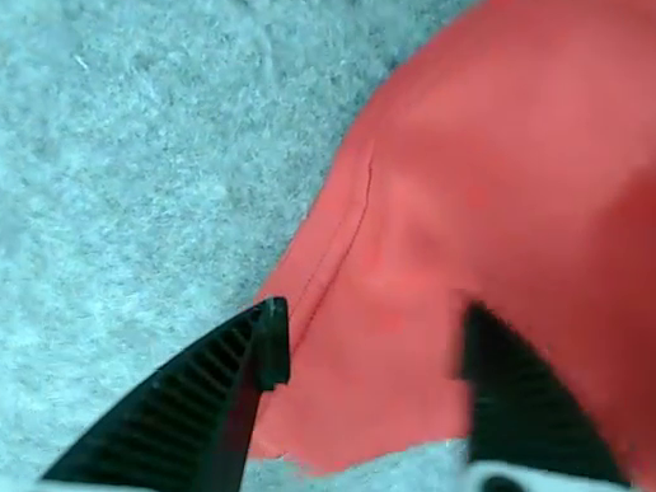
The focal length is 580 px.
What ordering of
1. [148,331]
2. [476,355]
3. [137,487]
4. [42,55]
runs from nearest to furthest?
[137,487] < [476,355] < [42,55] < [148,331]

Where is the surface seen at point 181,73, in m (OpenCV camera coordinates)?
(-0.047, -0.055, 0.181)

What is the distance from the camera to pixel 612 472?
0.083 m

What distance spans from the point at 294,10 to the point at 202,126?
47 millimetres

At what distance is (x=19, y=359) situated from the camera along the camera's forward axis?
0.728 feet

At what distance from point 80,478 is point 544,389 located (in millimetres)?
74

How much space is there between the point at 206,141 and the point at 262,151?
1.9 centimetres

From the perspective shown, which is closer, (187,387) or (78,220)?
(187,387)

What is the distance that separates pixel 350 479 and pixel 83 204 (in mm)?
157

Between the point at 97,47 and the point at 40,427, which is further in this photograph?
the point at 40,427

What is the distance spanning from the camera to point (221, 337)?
116 millimetres

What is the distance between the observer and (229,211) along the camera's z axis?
0.201 meters

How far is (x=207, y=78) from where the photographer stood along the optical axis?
7.16 inches

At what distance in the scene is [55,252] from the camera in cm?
20.3

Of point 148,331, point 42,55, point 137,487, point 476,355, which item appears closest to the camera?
point 137,487

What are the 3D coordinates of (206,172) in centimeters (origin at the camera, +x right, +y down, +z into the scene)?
(-4.1, -2.5, 19.4)

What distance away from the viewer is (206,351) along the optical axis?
4.36 inches

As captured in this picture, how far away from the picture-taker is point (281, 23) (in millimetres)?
176

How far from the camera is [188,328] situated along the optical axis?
21.8cm

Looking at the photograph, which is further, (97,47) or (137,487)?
(97,47)

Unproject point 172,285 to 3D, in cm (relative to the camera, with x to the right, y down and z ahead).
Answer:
(-5.7, 1.4, 21.1)

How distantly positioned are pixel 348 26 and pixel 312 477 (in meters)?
0.182

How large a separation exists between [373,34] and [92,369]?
0.529 ft
